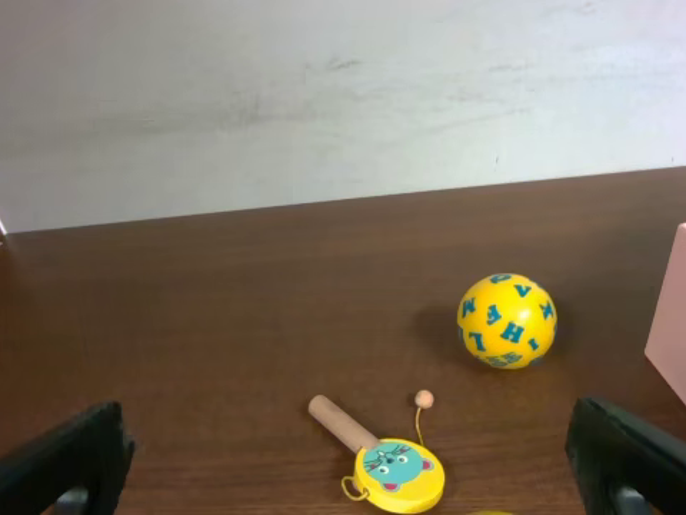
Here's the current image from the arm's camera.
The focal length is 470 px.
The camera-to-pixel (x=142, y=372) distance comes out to 38.9 centimeters.
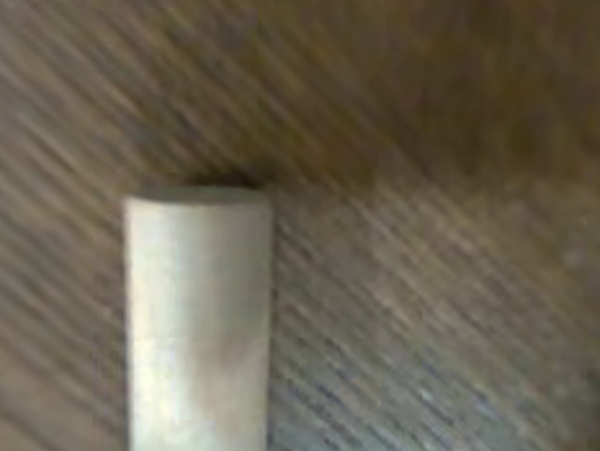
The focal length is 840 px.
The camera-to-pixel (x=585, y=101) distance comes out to 9.6 centimeters.
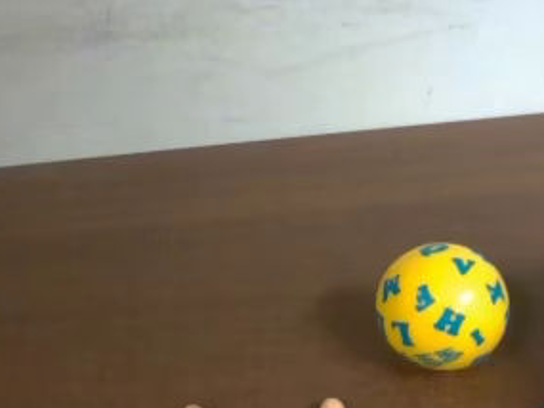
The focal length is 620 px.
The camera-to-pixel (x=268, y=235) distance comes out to 48.3 centimeters.
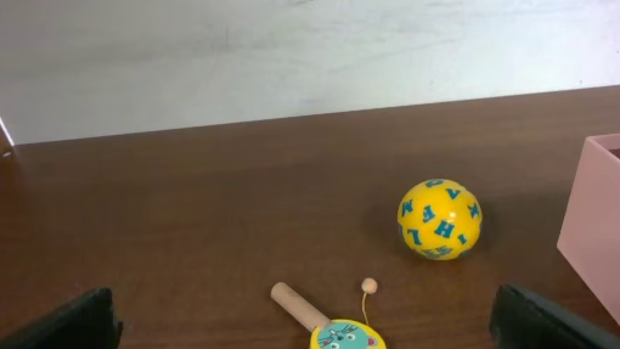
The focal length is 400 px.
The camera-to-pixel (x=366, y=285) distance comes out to 31.9 centimeters.
